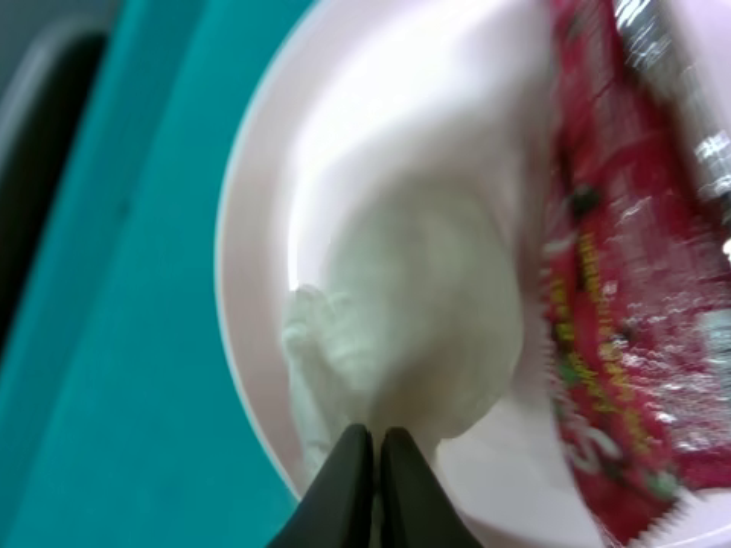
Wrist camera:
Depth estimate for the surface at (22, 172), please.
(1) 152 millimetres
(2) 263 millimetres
1
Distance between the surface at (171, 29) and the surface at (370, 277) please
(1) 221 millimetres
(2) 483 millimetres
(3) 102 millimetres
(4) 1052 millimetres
3
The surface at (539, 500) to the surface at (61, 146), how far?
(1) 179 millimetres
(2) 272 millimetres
1
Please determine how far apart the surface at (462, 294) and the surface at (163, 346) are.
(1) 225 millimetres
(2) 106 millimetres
2
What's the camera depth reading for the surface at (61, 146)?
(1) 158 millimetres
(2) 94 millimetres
1
